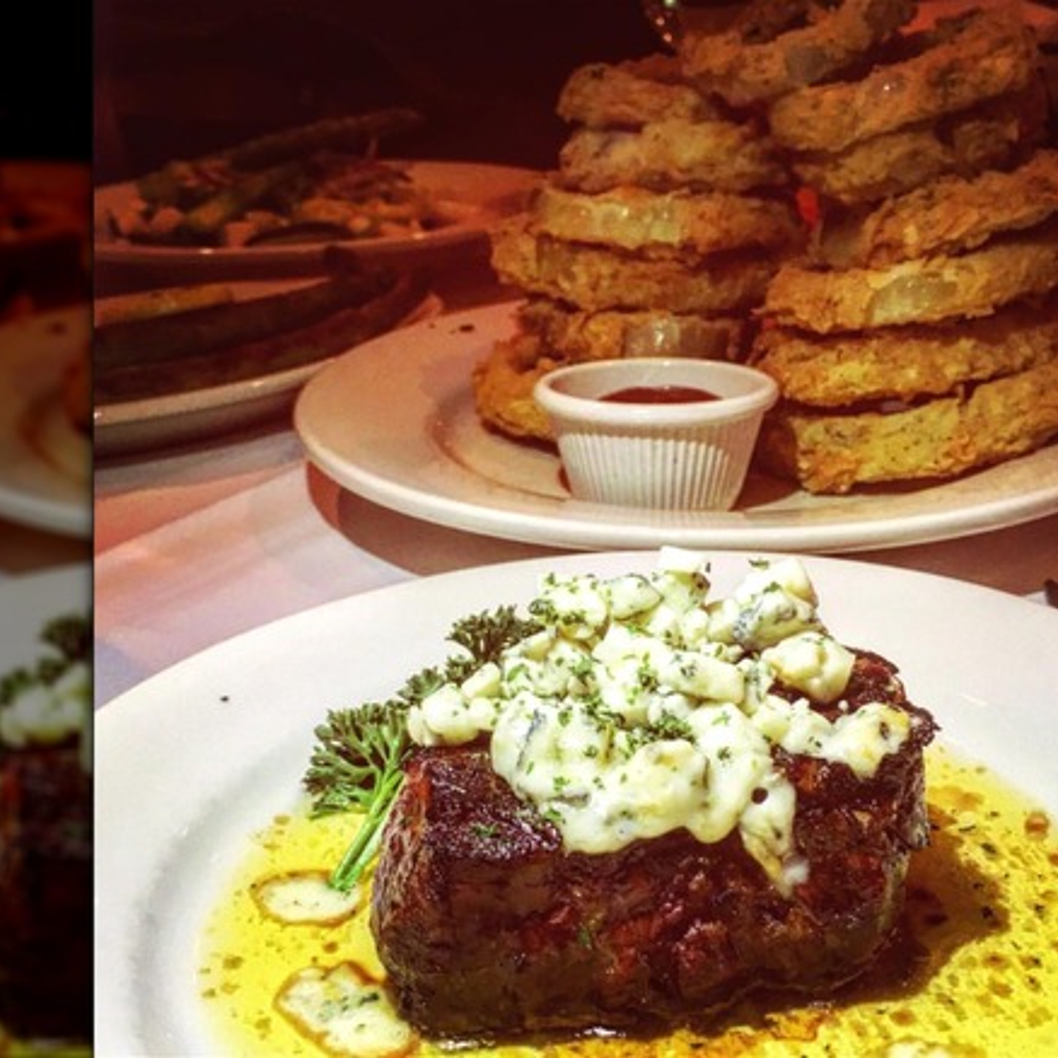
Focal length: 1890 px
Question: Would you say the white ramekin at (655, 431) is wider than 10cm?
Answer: No.

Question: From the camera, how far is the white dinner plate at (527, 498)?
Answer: ~59.9cm.

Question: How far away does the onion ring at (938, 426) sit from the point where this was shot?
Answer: ~60.1cm.

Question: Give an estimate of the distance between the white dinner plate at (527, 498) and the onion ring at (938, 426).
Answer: ~13.2cm.

